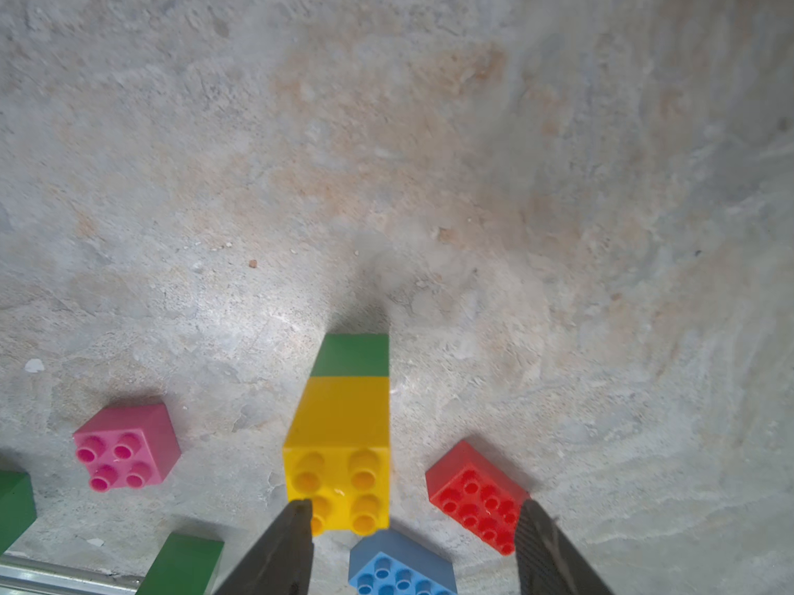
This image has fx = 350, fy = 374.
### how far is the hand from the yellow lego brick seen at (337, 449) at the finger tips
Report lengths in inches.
Approx. 1 in.

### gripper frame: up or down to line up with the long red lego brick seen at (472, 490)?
Down.

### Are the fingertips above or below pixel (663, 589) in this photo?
Above.

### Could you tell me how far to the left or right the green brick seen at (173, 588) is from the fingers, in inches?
5 in left.

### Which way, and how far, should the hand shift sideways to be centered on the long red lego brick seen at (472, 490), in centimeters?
3 cm right.

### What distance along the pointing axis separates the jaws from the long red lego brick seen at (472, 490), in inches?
Approx. 3 in.

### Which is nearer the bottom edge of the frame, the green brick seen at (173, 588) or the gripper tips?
The green brick seen at (173, 588).

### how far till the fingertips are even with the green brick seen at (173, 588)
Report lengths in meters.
Approx. 0.04 m.

